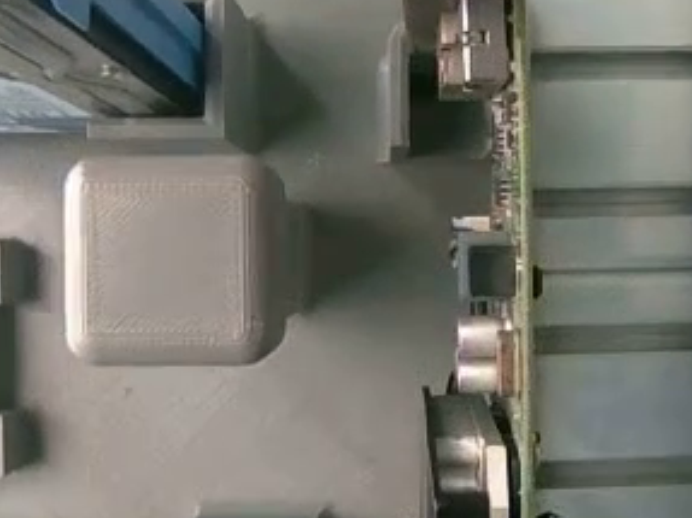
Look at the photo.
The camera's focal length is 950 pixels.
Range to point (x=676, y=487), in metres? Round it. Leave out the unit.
0.27
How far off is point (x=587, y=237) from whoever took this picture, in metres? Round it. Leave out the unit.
0.27
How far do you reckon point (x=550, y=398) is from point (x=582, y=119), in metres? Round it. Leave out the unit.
0.08
